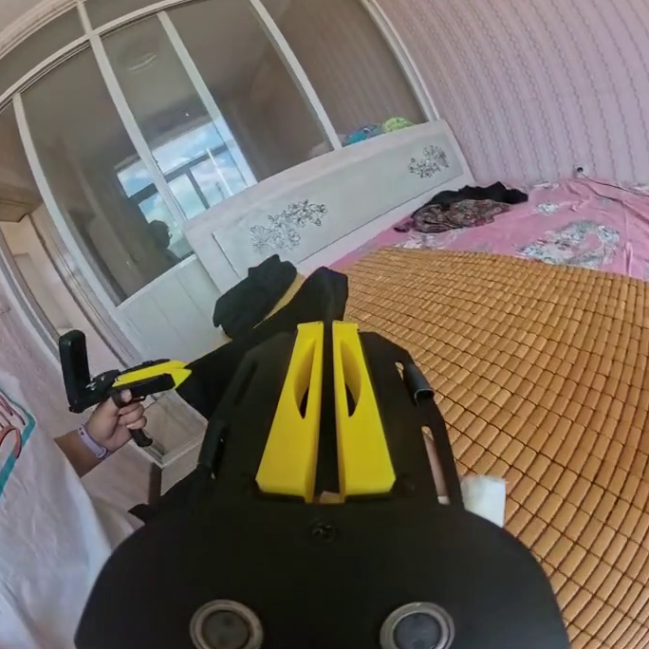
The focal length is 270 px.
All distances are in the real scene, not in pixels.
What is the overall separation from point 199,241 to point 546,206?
161.0 cm

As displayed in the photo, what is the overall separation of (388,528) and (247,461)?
0.125 feet

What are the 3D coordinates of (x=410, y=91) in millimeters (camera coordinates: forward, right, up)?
(1485, 644, 1747)

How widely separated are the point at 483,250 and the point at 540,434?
730 mm

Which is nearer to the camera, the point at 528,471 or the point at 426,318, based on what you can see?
the point at 528,471

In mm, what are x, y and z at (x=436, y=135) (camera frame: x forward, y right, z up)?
(1470, 775, 1303)

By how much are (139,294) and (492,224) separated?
66.80 inches

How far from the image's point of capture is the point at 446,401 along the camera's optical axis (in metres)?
0.454

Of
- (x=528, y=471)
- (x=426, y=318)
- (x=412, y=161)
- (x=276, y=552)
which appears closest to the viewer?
(x=276, y=552)

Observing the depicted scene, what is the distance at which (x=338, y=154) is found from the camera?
1251mm

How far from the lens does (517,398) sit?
1.263ft

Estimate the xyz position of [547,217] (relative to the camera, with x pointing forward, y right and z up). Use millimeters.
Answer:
(823, 925, 441)

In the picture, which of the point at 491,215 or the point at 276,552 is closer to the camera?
the point at 276,552

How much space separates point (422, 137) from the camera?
1.432 m

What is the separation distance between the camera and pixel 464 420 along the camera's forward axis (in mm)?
405

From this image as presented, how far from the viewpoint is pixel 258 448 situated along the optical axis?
0.215 feet

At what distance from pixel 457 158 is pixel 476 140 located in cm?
19.9

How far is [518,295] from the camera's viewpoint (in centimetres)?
57.9

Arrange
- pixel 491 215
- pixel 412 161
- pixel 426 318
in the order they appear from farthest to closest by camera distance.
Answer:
pixel 412 161 → pixel 491 215 → pixel 426 318

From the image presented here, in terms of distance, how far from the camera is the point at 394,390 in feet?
0.269

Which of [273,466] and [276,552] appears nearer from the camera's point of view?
[276,552]

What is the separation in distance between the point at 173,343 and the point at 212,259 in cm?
49.9

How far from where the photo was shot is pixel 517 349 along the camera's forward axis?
18.20 inches
